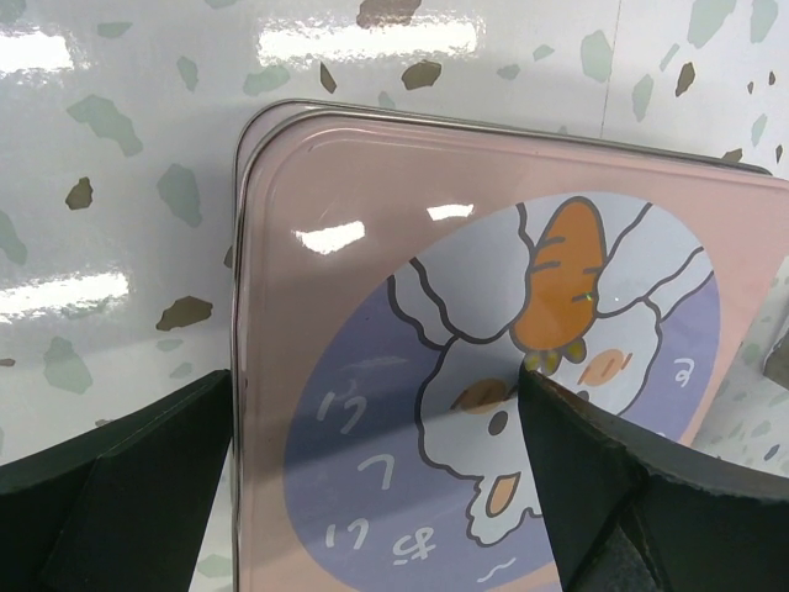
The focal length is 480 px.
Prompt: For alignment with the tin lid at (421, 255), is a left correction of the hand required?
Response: no

